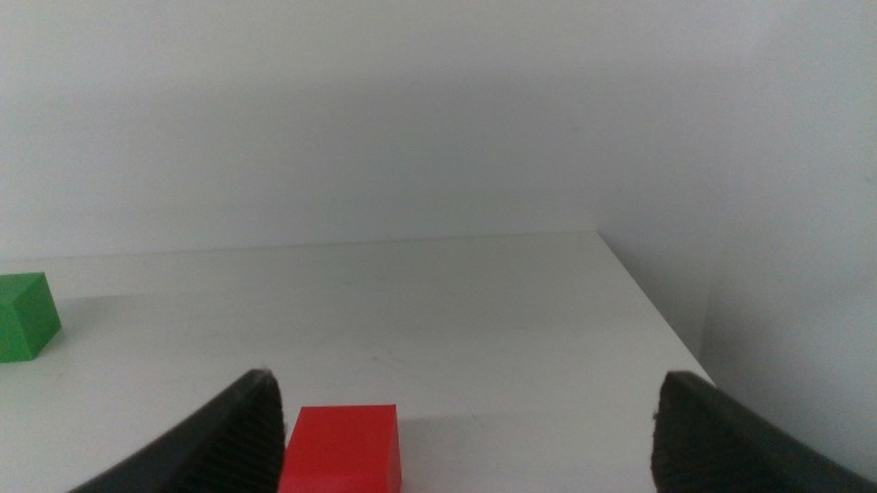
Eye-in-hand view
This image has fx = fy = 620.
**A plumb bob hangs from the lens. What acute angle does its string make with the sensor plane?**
Around 23°

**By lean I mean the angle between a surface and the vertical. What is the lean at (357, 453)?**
Around 88°

